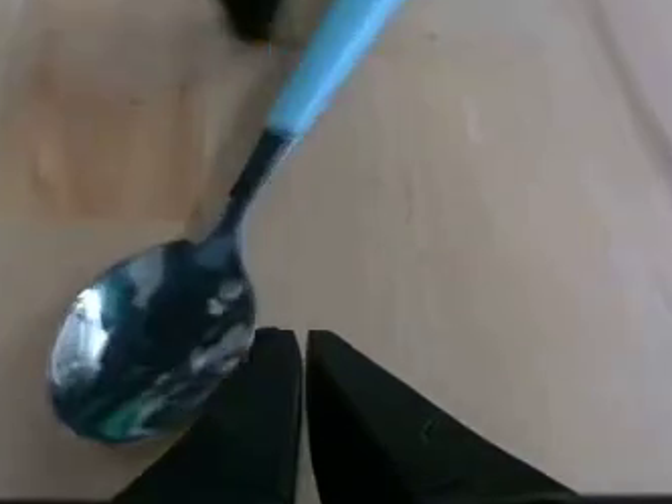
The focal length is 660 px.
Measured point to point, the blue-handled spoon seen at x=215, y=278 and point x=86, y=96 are 5 cm apart.
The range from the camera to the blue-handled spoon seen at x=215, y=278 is 11 cm.
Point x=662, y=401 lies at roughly 12 cm from the camera.
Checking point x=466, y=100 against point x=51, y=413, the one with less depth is point x=51, y=413.
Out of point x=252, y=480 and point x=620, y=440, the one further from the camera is point x=620, y=440.
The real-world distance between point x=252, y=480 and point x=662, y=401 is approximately 9 cm.
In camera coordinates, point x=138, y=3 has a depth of 15 cm.
